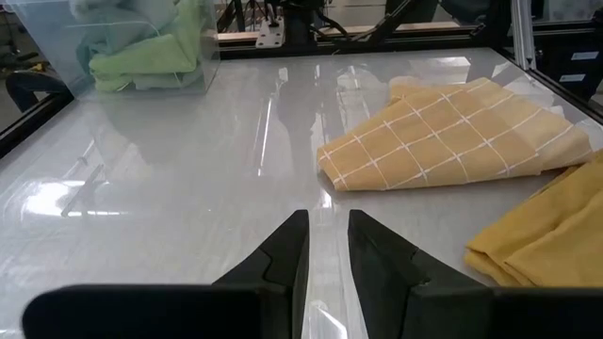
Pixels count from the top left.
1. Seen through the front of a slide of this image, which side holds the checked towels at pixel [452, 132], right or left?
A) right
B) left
A
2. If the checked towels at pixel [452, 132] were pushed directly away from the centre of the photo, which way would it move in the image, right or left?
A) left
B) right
B
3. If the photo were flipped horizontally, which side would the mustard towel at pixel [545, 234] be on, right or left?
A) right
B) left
B
